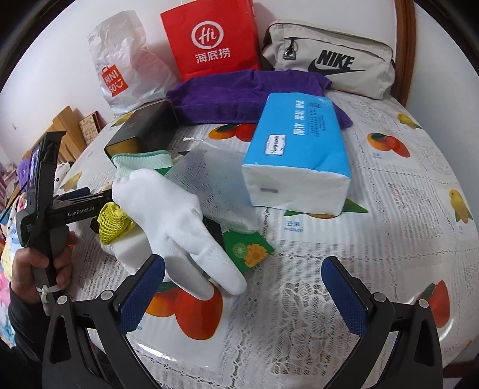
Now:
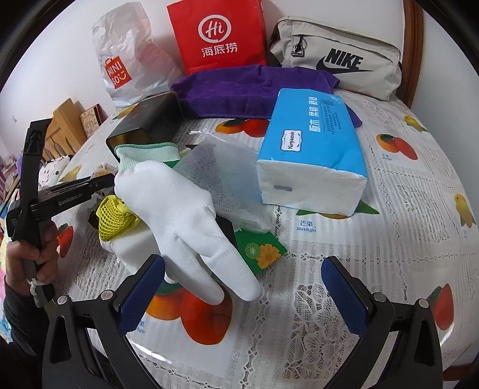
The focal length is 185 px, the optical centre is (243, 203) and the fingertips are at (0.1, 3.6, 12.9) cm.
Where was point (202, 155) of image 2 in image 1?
[193, 161]
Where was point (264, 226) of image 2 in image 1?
[251, 226]
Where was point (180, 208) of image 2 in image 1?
[171, 211]
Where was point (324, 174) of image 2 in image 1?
[307, 175]
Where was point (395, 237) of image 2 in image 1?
[385, 235]
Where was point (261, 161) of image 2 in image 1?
[246, 165]
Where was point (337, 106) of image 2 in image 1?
[324, 109]
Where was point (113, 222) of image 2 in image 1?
[112, 226]
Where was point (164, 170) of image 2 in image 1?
[156, 177]
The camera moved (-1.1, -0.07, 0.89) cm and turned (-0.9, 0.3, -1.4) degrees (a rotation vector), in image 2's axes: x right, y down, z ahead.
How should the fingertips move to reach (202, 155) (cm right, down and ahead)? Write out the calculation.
Match in image 1: (193, 161)
Lens distortion: small
Corrected for the turn = (193, 161) rotated by (0.9, -0.3, 1.4) degrees = (193, 157)
Parallax in x = 193 − 202 = -9 px, too small to triangulate
Estimated depth ≈ 16.0 cm
Right of the camera ≈ -3.7 cm
Down from the camera ≈ -4.4 cm
Offset = (right, down, depth) − fingertips = (-3.7, -4.4, 16.0) − (0.1, 3.6, 12.9) = (-3.8, -8.0, 3.1) cm
Between the fingers? no
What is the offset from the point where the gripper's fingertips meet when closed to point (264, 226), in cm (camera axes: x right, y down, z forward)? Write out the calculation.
Match in image 1: (251, 226)
Lens distortion: small
Corrected for the turn = (251, 226) rotated by (0.9, -0.3, 1.4) degrees = (249, 223)
Parallax in x = 249 − 264 = -15 px
Pixels from centre = 249 − 243 = 6 px
Depth = (focal length × move right − pixels from centre × move ahead) ÷ parallax = (185 × (-1.1) − 6 × 0.89) ÷ (-15) = (-203.5 − 5.34) ÷ (-15) = -208.84 ÷ (-15) = 13.9 cm
Right of the camera = (x − centre x) × depth ÷ focal length = (264 − 243) × 13.9 ÷ 185 = 1.6 cm
Down from the camera = (y − centre y) × depth ÷ focal length = (226 − 203) × 13.9 ÷ 185 = 1.7 cm
Offset = (right, down, depth) − fingertips = (1.6, 1.7, 13.9) − (0.1, 3.6, 12.9) = (1.5, -1.9, 1.0) cm
Between the fingers? maybe
